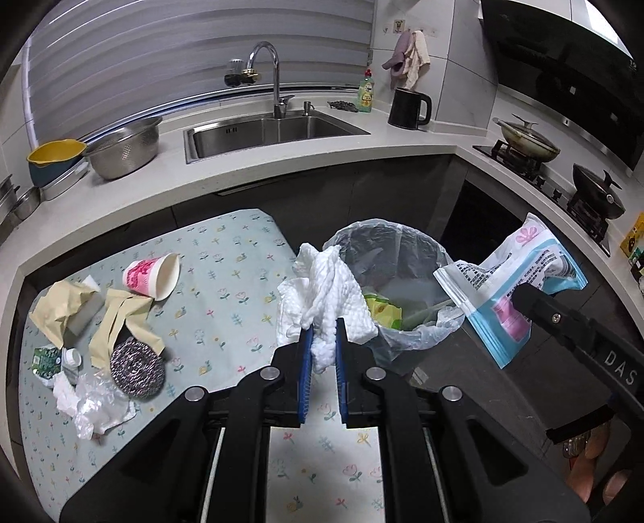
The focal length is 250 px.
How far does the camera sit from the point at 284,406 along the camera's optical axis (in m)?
0.068

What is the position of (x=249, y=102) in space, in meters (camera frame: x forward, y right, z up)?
(0.864, -0.313, 0.677)

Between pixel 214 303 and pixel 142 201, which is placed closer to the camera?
pixel 214 303

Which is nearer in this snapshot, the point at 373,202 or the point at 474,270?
the point at 474,270

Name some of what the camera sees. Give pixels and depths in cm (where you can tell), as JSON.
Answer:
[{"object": "small green packet", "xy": [46, 360]}, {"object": "floral table cover", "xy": [226, 290], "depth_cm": 34.9}, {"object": "steel scourer", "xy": [137, 368], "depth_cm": 21.2}, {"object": "crumpled white paper towel", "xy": [326, 290], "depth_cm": 12.6}, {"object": "bin", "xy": [397, 282], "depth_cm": 55.3}, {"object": "pink paper cup", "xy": [153, 276], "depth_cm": 29.9}]

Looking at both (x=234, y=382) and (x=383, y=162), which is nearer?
(x=234, y=382)

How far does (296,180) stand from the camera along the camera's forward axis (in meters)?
0.605

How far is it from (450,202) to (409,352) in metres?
0.876

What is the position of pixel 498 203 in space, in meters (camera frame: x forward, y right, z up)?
(0.766, 0.681, 0.226)

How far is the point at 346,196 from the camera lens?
0.739m

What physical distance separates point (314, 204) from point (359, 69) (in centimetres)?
93.8

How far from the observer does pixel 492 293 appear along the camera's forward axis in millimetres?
130

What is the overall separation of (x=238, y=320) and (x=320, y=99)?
1096 millimetres

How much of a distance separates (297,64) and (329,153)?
0.707 m

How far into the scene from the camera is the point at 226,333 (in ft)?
0.982

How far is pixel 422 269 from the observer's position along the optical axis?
1.621 feet

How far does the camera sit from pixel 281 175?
572mm

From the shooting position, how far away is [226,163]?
0.515 metres
